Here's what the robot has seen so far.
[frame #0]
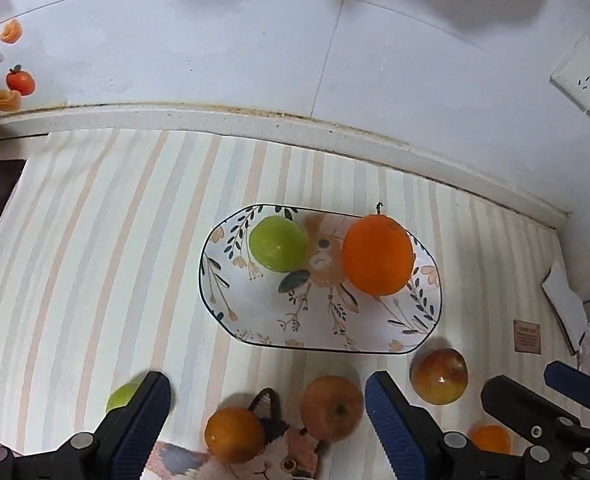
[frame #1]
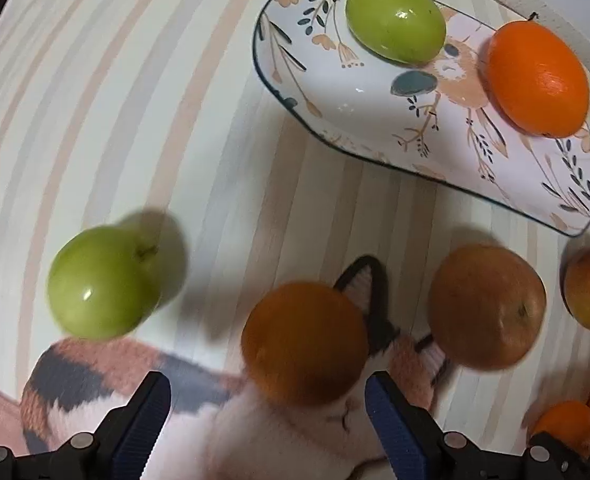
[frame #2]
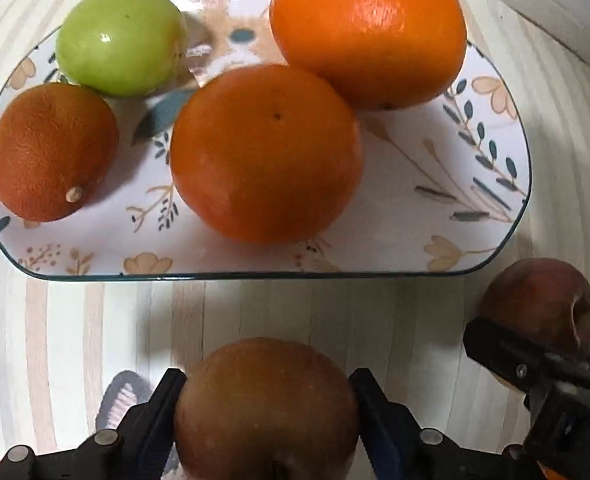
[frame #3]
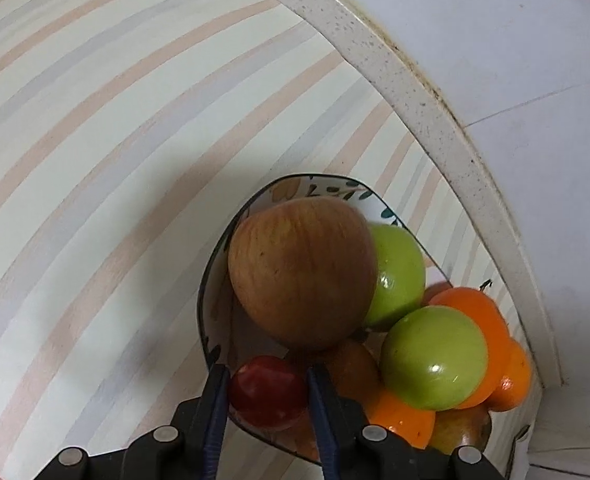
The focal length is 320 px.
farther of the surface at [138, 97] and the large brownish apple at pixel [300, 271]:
the surface at [138, 97]
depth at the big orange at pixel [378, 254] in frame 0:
302 mm
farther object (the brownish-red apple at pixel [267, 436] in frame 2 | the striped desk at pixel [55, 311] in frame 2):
the striped desk
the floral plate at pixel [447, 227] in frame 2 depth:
129 mm
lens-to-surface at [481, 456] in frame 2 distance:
59 mm
